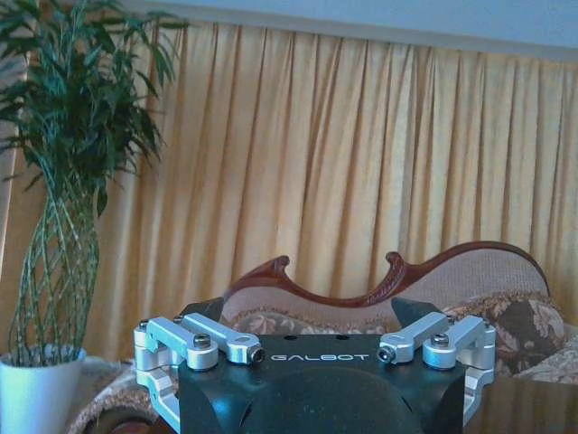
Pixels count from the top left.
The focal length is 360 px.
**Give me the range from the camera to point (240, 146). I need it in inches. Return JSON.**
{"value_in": 92.2}

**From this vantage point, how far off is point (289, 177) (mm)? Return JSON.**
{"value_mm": 2329}

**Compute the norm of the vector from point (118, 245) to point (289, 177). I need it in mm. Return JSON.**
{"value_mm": 1183}

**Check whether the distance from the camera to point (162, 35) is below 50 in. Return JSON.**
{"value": false}

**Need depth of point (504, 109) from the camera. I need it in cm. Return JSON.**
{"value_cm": 240.2}

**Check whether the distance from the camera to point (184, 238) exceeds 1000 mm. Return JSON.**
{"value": true}

